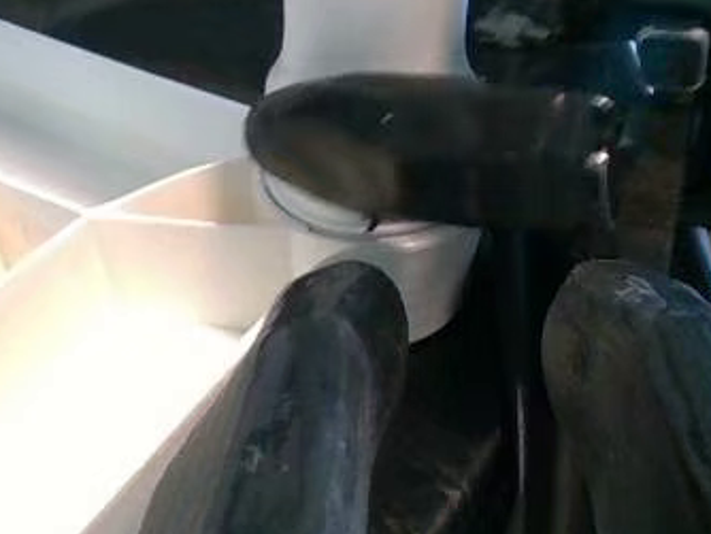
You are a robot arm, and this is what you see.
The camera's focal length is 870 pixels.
Depth to the point at (x=345, y=152), please. Report lengths in centimetres.
That's 12.8 cm.
I want to know how far the point at (x=469, y=79) is from the point at (x=688, y=384). Report lengths in centimetres.
Around 6.9 cm, point to point.
What's the distance to the point at (x=469, y=79) from the camera position (centimetres)?
12.5 cm from the camera.
Which is further into the scene, the point at (x=294, y=69) or the point at (x=688, y=384)?
That would be the point at (x=294, y=69).
Find the depth of the point at (x=107, y=241). Report lengths in centimetres.
Estimated at 14.6 cm.
Give an estimate of the distance between the point at (x=124, y=398) and the point at (x=345, y=152). Report lengths in centimetres.
5.5 cm
